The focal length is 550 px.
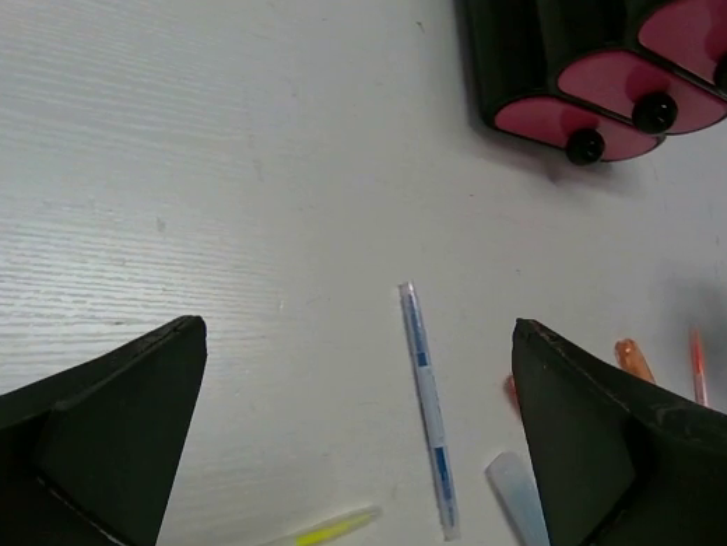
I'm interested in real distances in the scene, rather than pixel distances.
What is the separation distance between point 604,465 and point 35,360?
0.226 metres

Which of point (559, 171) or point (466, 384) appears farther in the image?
point (559, 171)

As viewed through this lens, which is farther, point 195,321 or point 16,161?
point 16,161

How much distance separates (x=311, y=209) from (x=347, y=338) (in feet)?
0.255

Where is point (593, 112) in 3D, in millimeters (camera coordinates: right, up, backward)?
(173, 120, -406)

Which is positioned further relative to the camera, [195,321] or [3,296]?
[3,296]

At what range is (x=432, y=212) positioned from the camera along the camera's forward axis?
375 millimetres

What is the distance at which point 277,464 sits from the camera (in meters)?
0.276

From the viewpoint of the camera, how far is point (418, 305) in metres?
0.346

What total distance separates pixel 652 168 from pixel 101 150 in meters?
0.528

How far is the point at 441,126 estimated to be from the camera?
400 mm

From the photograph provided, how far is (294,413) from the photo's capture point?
287 millimetres

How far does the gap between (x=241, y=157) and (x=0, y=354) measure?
5.88 inches

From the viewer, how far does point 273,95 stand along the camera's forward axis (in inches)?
12.85

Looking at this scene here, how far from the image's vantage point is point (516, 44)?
15.15 inches

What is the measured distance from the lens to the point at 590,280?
1.502 feet

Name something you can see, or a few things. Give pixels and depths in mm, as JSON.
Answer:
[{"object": "grey pen", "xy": [428, 405], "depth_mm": 329}]

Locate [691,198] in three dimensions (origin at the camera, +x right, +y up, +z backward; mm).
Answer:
(367, 84, -601)
